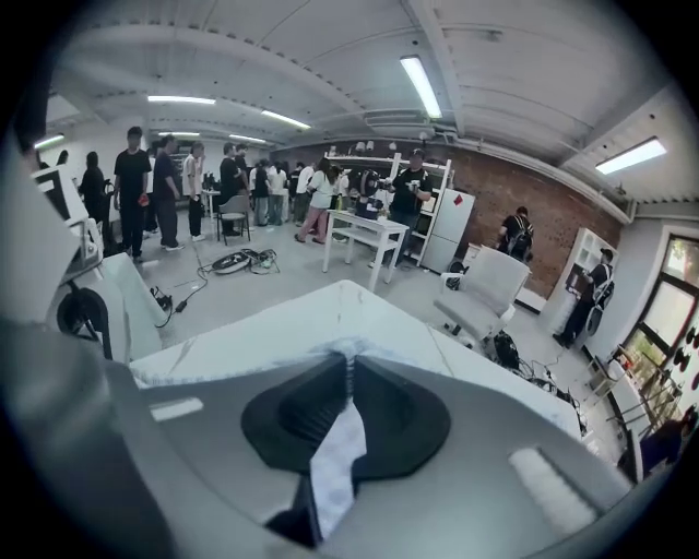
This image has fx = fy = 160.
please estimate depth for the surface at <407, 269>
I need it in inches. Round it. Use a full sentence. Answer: Measured from the camera, the surface at <407, 269> is 111 inches away.
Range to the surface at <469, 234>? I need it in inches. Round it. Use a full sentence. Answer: The surface at <469, 234> appears at a camera distance of 114 inches.
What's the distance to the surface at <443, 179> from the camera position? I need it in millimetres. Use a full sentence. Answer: The depth of the surface at <443, 179> is 2344 millimetres.
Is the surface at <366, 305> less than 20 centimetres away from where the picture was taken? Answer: no
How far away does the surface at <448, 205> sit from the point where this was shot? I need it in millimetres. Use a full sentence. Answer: The camera is separated from the surface at <448, 205> by 2504 millimetres.
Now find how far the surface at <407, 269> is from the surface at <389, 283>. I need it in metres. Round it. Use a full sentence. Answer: Measured point to point, the surface at <389, 283> and the surface at <407, 269> are 0.82 metres apart.
